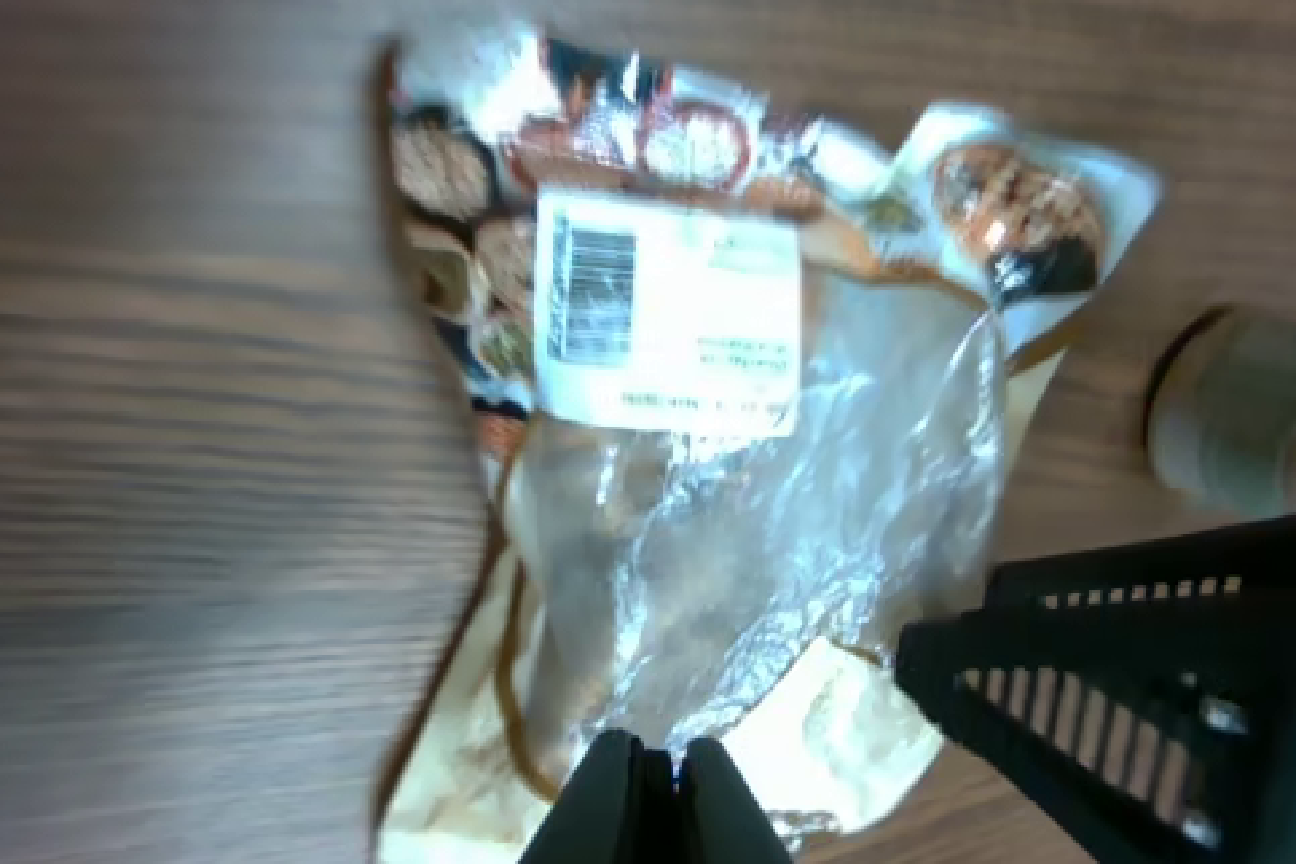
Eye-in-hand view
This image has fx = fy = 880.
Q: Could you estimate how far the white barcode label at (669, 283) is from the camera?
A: The depth is 156 millimetres.
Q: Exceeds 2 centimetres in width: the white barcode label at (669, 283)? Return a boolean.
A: True
